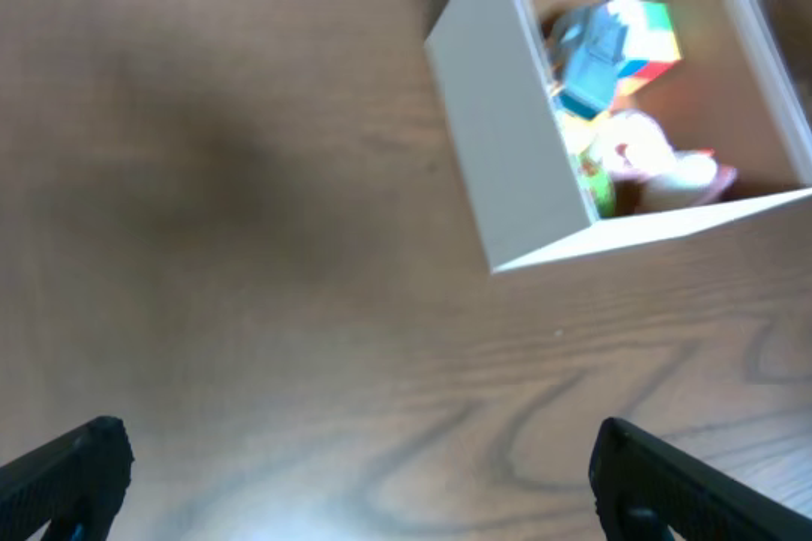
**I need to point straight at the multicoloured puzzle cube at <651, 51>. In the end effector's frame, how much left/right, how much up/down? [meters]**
right: 0.221 m / up: 0.061 m

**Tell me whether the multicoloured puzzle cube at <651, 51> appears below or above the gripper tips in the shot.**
above

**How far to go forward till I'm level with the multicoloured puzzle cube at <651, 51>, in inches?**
12.7 in

